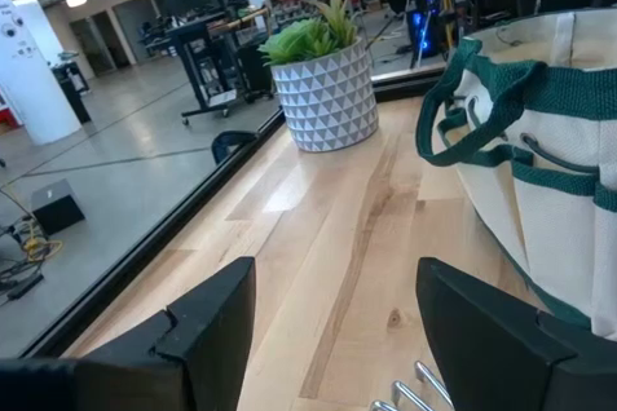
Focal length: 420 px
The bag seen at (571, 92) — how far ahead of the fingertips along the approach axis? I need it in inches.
3.2 inches
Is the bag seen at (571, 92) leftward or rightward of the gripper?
Right
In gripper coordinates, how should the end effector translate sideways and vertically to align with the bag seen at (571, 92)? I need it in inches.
4.0 inches right, then 1.5 inches up
